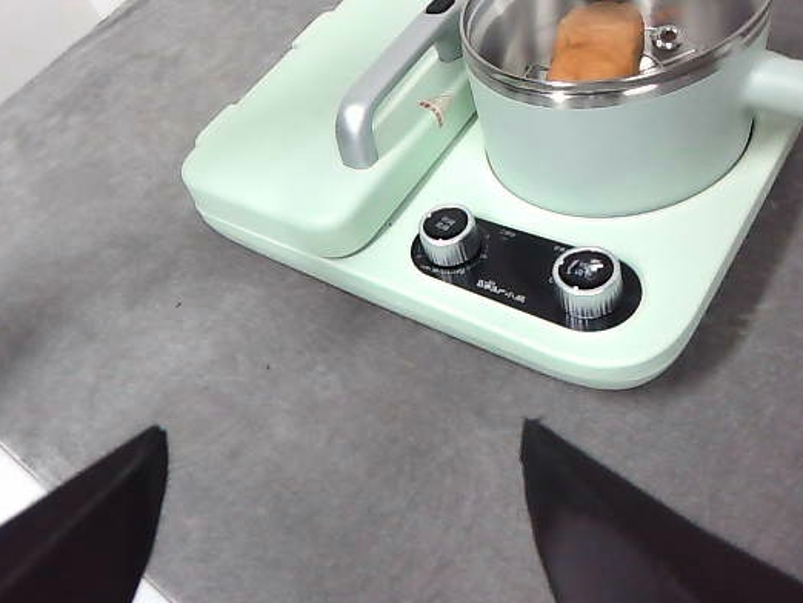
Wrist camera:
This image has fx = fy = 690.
Sweeping the knob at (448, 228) closer to the orange-brown potato: fingers go on which side of the knob, left or right, in the camera view?
left
Suppose the orange-brown potato was accidentally set down in the chrome handle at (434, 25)'s spot. To return it, should it go left or right in this view?
right
Should someone who says the knob appears left of the gripper in the wrist camera view be corrected?
yes
